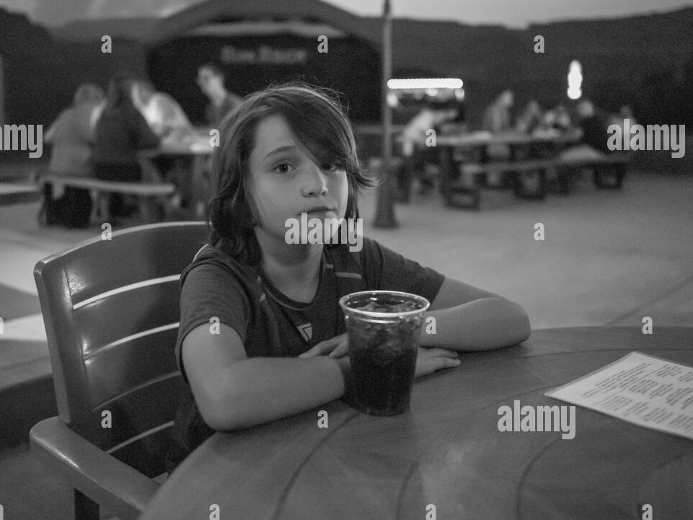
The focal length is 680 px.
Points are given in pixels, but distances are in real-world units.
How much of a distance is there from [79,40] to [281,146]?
550 inches

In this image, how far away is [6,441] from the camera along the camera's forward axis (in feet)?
7.45

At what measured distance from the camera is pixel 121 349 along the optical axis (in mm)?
1168

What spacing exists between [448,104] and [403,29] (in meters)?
6.59

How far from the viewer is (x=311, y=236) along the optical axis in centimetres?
116

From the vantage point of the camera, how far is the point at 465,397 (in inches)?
36.7

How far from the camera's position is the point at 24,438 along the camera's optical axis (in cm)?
232

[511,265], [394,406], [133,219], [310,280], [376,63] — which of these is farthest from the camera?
[376,63]

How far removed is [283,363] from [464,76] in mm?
18456

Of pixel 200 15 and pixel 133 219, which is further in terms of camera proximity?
pixel 200 15

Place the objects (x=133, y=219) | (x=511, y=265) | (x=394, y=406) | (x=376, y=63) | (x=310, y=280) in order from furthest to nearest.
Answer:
(x=376, y=63) → (x=133, y=219) → (x=511, y=265) → (x=310, y=280) → (x=394, y=406)

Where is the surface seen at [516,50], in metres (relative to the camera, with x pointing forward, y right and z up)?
(19.39, 4.79, 5.91)

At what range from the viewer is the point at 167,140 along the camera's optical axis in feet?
22.0

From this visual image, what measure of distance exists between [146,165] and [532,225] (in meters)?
3.81

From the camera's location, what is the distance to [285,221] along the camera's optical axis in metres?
1.15

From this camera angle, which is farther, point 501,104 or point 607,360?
point 501,104

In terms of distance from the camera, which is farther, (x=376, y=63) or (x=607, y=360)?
(x=376, y=63)

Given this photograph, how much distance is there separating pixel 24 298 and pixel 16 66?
1008 centimetres

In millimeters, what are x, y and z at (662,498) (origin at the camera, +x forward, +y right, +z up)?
(688, 316, -239)

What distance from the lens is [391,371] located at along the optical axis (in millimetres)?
848

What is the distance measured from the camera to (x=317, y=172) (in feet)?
3.83

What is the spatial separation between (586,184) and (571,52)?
9593 mm

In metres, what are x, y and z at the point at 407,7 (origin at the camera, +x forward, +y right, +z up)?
(16.98, 1.50, 6.26)
